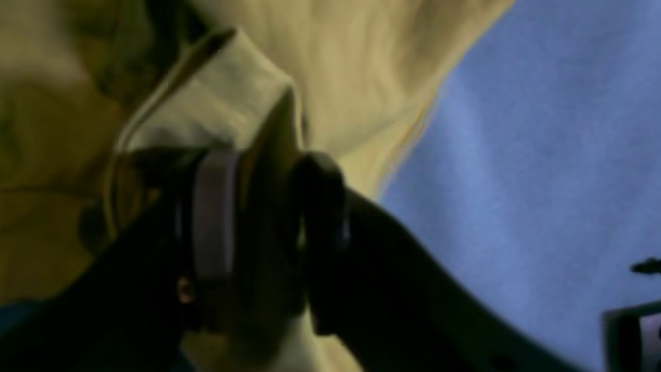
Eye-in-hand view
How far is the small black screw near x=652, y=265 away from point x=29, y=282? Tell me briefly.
About 28.2cm, straight-line.
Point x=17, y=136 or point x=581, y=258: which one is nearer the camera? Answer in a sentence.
It looks like point x=17, y=136 is nearer.
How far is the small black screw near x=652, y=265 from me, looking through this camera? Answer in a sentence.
I'd say 23.6cm.
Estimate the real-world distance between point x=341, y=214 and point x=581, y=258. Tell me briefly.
~18.3cm
